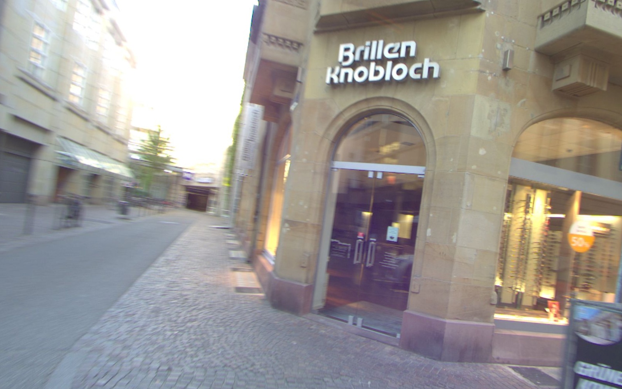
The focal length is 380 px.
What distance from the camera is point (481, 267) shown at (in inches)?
184

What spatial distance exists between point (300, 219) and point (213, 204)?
1802 inches

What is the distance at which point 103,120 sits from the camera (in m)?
30.0

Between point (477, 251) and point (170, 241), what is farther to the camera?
point (170, 241)

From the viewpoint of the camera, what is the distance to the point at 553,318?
526 centimetres

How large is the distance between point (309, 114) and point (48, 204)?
831 inches

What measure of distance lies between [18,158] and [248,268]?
55.1ft

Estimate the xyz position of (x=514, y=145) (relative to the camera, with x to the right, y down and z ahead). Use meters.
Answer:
(2.62, -0.60, 4.83)

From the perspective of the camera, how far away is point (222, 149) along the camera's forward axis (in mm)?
45676

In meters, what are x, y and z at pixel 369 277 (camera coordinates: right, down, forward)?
(1.62, 2.23, 10.51)

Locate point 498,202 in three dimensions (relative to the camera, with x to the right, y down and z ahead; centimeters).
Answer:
(238, 10, 475)

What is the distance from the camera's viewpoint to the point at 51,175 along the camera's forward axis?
21472 mm

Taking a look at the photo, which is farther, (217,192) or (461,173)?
(217,192)

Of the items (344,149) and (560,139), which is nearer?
(344,149)

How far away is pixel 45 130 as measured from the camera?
68.3 feet

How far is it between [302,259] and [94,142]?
2707cm

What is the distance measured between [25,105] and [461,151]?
2019cm

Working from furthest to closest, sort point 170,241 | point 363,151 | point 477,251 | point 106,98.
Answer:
point 106,98 → point 170,241 → point 363,151 → point 477,251

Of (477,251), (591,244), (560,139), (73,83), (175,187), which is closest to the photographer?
(477,251)

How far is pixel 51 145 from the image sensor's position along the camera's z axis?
2124cm

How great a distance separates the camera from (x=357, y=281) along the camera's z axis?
963 centimetres

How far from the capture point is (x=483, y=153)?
472 centimetres

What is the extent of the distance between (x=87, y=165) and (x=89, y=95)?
17.0ft
